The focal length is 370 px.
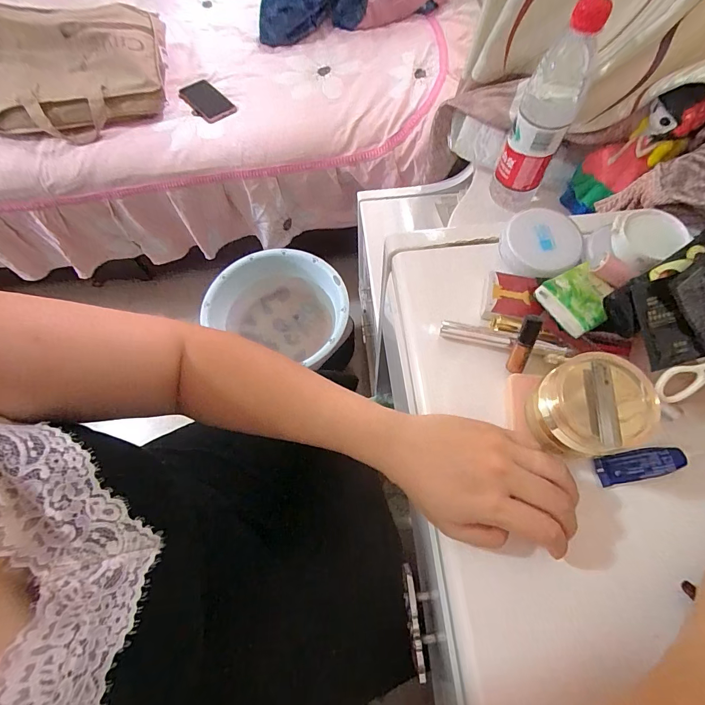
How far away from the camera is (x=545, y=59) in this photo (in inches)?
15.38

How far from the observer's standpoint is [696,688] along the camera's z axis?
0.650 ft

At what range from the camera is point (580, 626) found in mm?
255

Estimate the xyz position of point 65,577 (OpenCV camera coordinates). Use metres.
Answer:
(-0.168, 0.132, 0.219)

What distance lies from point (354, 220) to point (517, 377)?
0.782 m

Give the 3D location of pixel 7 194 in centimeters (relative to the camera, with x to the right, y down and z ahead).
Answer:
(-75.5, -34.5, 81.7)

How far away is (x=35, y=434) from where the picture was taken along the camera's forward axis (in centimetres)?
23.0

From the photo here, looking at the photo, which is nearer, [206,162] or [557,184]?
[557,184]

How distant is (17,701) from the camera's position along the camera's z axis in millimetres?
172

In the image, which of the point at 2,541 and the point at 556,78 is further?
the point at 556,78

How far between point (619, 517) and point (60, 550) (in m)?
0.387

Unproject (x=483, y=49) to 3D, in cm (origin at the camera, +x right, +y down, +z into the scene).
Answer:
(18.8, -43.4, 53.1)

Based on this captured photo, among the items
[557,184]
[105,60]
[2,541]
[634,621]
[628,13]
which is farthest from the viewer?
[105,60]

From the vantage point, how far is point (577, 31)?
0.351 meters

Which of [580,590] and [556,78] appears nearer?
[580,590]

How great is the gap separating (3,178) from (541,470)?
113.3cm

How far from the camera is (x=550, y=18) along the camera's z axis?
46.1 centimetres

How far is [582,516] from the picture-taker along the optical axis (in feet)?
0.951

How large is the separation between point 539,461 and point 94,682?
0.941 ft

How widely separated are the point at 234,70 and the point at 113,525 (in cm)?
108.6

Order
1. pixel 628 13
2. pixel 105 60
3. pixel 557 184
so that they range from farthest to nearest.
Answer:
1. pixel 105 60
2. pixel 557 184
3. pixel 628 13

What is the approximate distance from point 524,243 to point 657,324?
0.132 metres

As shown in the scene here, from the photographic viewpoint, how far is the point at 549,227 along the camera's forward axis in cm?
35.6
